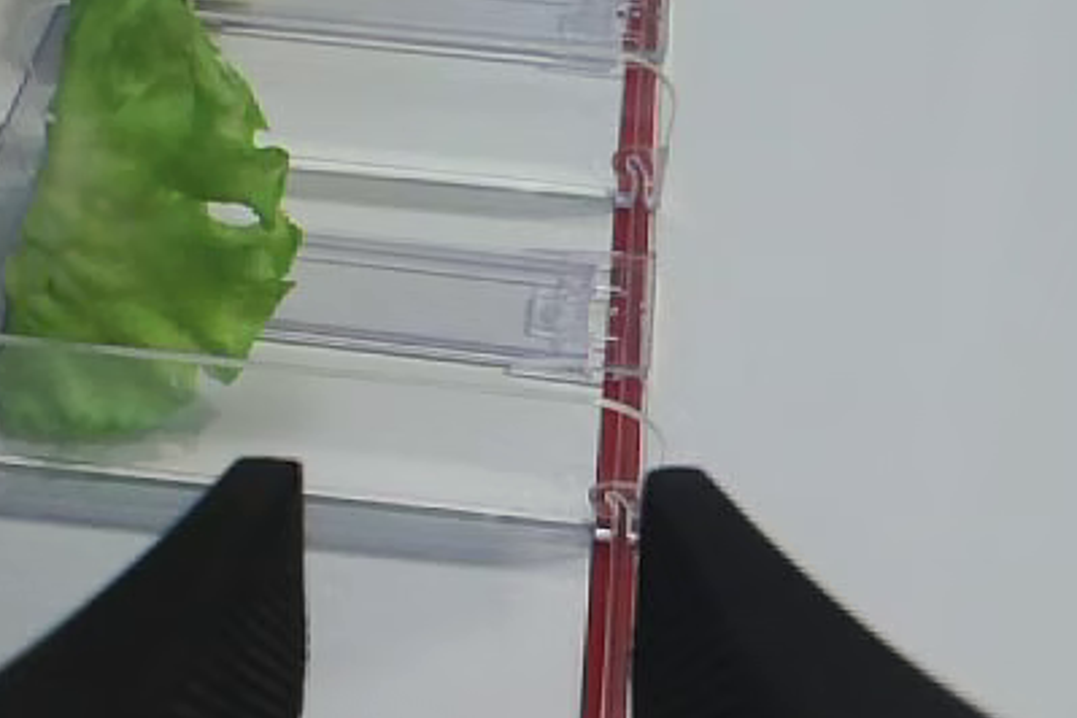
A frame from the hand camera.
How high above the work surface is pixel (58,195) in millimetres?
56
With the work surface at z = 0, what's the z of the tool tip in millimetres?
177
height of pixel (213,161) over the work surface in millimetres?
73
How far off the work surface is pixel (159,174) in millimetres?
67
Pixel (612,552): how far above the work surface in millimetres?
0
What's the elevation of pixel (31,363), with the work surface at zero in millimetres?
21
